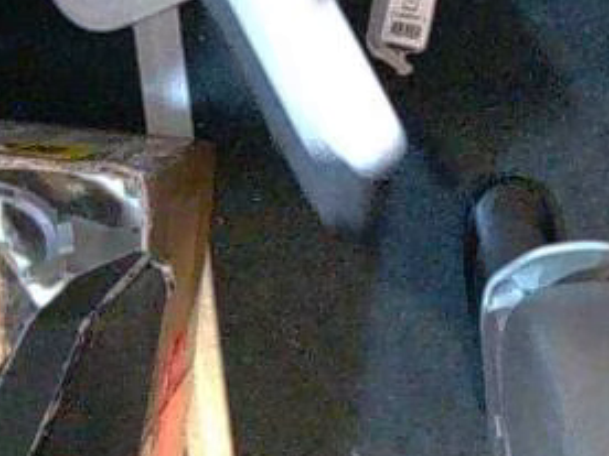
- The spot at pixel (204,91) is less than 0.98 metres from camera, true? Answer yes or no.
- Yes
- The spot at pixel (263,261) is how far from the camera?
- About 0.66 metres
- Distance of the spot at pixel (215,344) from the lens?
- About 0.67 metres
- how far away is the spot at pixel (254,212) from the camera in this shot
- About 0.66 metres
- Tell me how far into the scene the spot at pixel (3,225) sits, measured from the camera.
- About 0.58 metres
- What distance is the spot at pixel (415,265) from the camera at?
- About 0.65 metres
